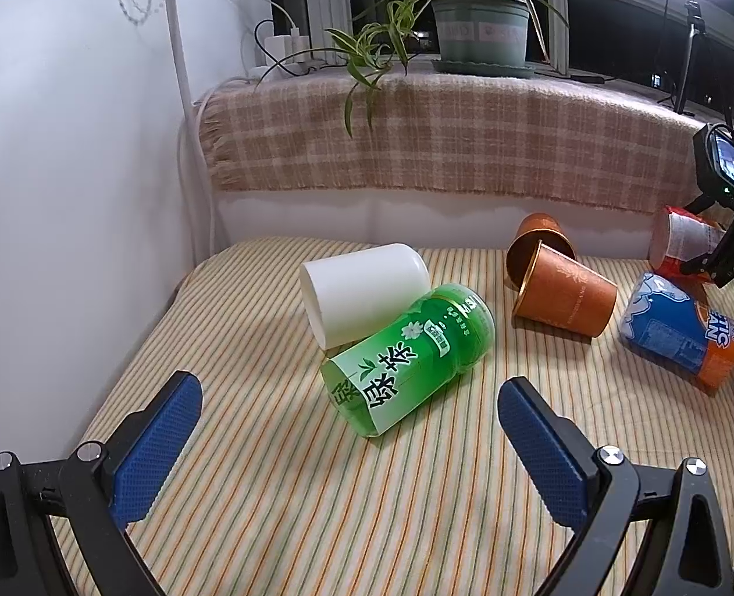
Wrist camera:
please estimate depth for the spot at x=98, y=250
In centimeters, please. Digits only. 29.2
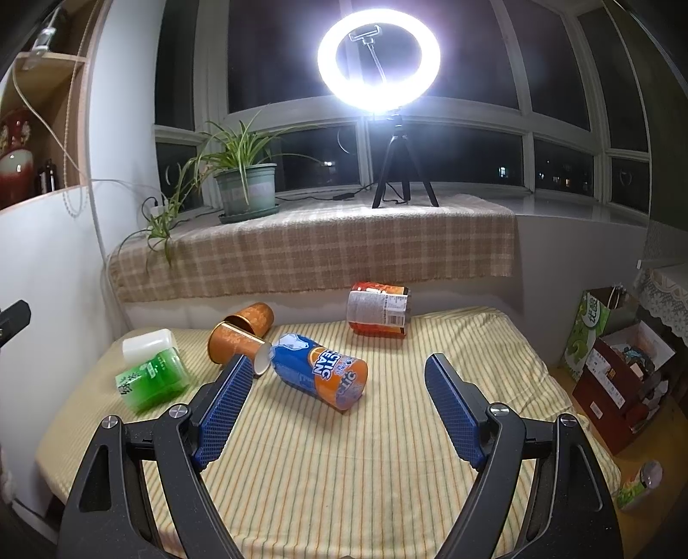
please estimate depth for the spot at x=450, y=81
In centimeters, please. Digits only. 92.6
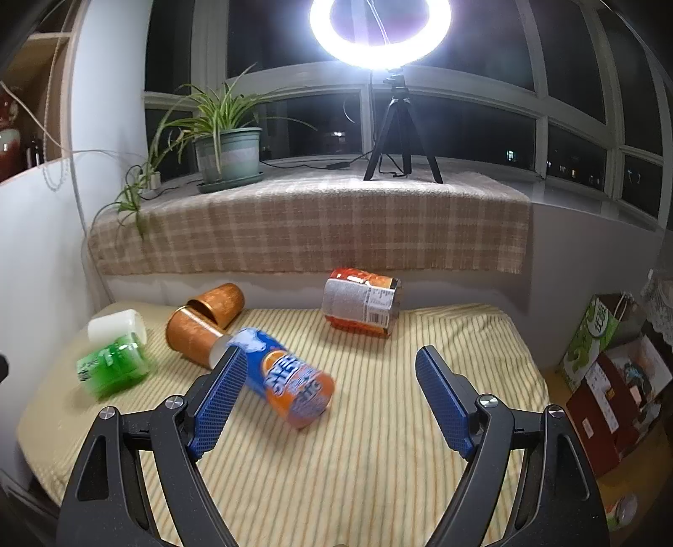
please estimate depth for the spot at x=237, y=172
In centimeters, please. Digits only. 45.5
